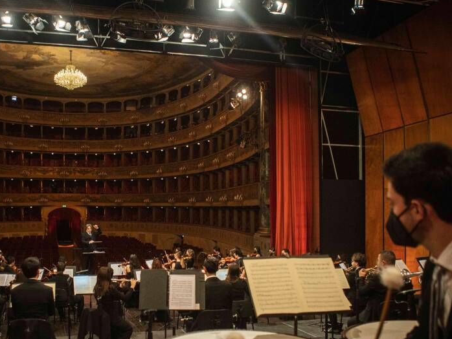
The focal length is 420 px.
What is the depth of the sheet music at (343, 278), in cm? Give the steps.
Opposite edges: (338, 267), (346, 289)
True size ~ 35.7 cm
Size in pixels = sqrt((346 - 338)**2 + (289 - 267)**2) = 23 px
Distance = focal length * true size / size in pixels = 420 * 35.7 / 23 = 651.9 cm
